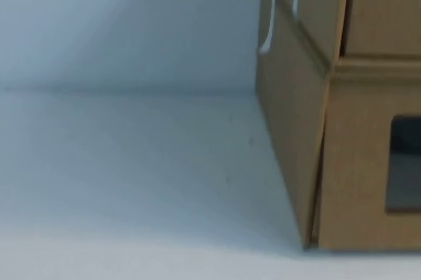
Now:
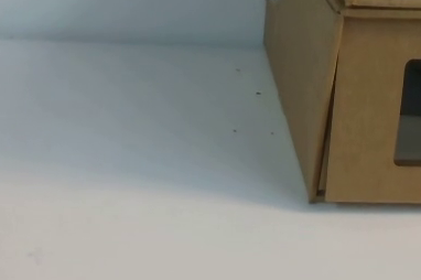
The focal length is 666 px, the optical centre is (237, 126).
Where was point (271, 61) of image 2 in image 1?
[263, 109]
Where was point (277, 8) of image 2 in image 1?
[267, 60]
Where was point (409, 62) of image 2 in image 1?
[395, 117]
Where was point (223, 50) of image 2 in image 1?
[216, 98]
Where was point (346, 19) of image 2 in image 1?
[332, 79]
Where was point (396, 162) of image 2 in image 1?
[387, 211]
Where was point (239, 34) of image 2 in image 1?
[232, 82]
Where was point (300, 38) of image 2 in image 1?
[291, 91]
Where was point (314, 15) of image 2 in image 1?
[304, 73]
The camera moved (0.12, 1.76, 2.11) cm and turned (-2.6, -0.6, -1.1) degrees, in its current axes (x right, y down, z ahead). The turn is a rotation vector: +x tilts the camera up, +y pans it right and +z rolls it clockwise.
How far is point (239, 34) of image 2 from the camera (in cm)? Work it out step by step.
Match in image 1: (232, 82)
Lens distortion: small
With the camera's turn undone = (232, 82) rotated by (2.6, 0.6, 1.1) degrees = (240, 52)
Disparity in y = 52 - 34 = 18 px
Pixels from centre = 52 - 126 = -74 px
Depth = (focal length * move down - pixels from centre * move ahead) / disparity = (666 * 1.76 - (-74) * 2.11) / 18 = (1172.16 - (-156.14)) / 18 = 1328.3 / 18 = 73.8 cm
